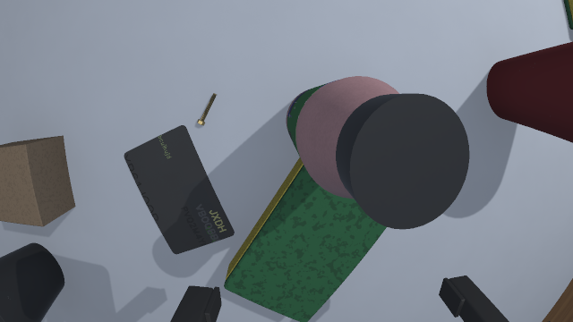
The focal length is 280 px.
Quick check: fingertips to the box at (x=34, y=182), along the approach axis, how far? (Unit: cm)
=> 2.8
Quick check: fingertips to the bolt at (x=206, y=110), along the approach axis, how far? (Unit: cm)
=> 7.3
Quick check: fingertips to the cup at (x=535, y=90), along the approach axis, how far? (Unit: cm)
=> 3.0
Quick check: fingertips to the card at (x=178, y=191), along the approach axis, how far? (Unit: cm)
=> 7.5
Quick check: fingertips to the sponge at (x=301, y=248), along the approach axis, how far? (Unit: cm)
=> 5.2
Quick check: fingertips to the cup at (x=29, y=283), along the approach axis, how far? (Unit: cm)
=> 2.0
